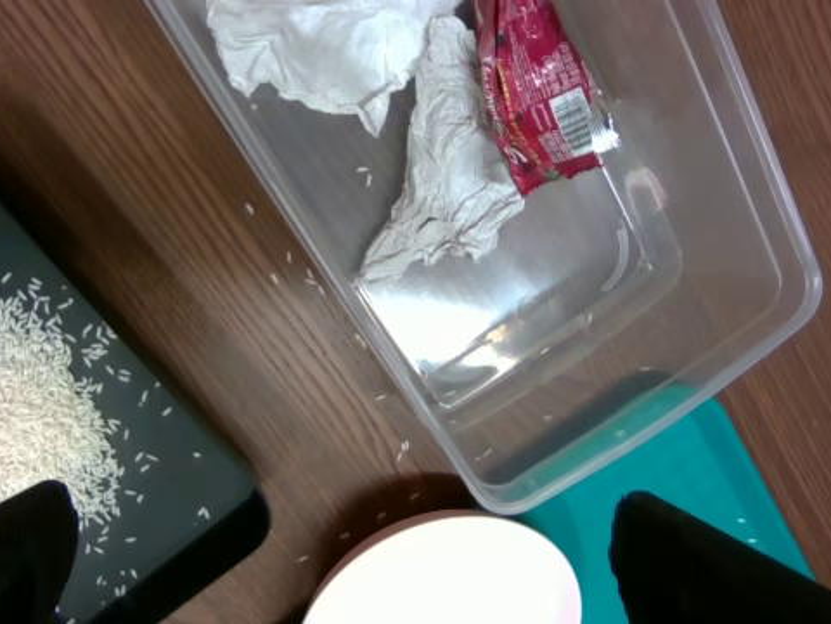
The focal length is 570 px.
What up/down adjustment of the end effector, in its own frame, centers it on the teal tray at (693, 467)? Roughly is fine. 0.19 m down
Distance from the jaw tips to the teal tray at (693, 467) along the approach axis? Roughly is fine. 0.23 m
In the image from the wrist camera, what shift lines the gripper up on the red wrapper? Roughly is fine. 0.10 m right and 0.05 m up
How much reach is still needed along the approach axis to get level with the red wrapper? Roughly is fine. 0.23 m
